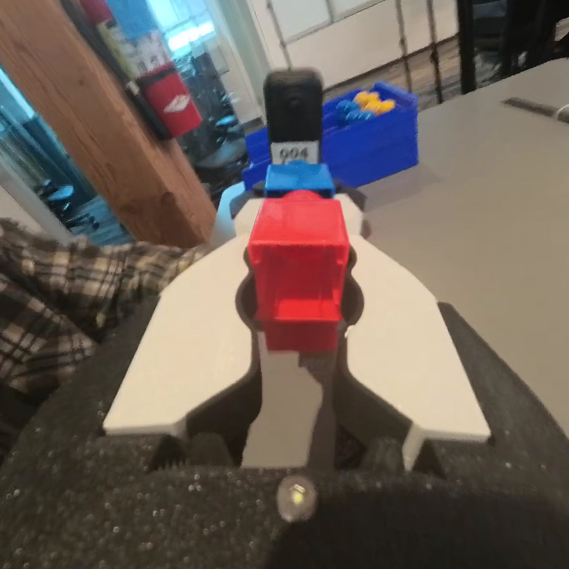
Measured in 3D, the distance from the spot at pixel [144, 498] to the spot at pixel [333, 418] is 247 millimetres.
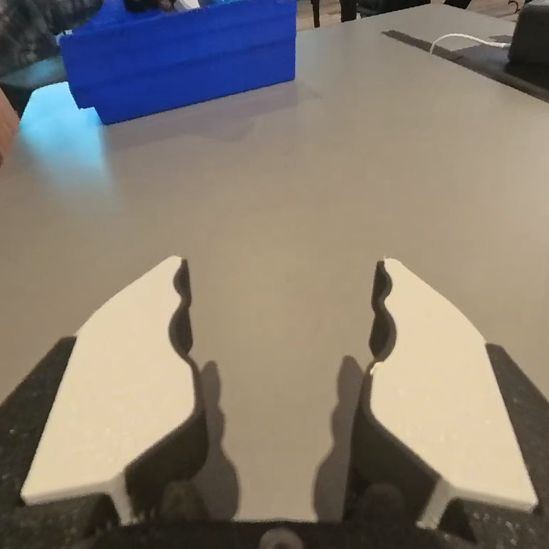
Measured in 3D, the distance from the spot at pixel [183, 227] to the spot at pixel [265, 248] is 79 millimetres.
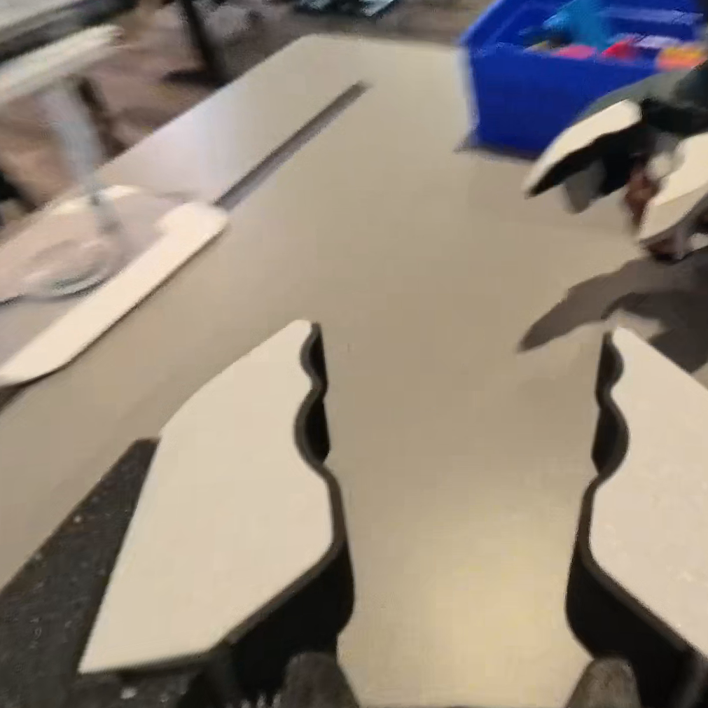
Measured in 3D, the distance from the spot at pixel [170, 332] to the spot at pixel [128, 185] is 243 millimetres.
